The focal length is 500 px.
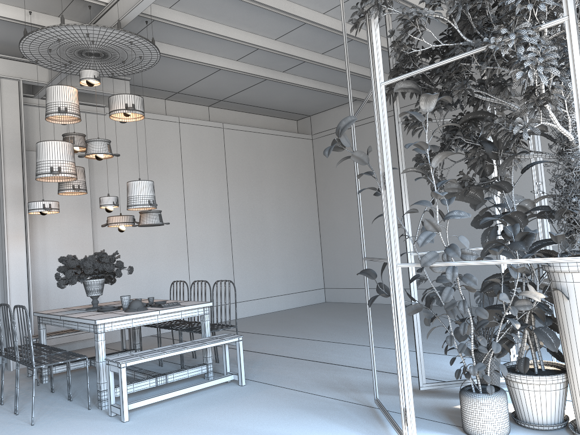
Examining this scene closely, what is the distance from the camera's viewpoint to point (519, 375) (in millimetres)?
3235

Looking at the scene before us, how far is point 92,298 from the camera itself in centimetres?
548

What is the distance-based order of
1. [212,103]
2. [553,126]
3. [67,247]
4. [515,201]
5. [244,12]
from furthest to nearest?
[212,103]
[67,247]
[244,12]
[515,201]
[553,126]

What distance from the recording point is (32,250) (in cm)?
722

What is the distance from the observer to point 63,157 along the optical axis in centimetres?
532

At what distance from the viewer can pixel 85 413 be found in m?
4.37

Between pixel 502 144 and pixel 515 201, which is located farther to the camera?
pixel 515 201

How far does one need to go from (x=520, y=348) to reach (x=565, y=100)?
164 cm

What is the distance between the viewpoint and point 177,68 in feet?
26.6

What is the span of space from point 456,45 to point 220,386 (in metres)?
3.68

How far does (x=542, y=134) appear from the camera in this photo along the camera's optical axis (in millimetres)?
3398

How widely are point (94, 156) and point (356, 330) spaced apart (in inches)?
172

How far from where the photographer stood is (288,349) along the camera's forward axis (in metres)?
6.41

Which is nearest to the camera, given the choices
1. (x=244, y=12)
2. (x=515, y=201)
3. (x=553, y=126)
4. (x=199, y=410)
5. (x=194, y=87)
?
(x=553, y=126)

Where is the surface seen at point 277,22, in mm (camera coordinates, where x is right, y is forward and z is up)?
(-164, 6756, 2625)

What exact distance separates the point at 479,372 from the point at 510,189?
1.26 meters

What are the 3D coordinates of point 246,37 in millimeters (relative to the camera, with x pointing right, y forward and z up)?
(-607, 6942, 2485)

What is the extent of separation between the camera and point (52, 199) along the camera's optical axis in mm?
7485

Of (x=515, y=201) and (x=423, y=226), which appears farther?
(x=515, y=201)

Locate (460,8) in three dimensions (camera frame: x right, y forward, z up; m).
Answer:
(0.98, 2.88, 1.20)

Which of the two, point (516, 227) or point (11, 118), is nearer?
point (516, 227)

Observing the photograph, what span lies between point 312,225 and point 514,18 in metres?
9.12

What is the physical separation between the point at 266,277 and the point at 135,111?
5.60 metres
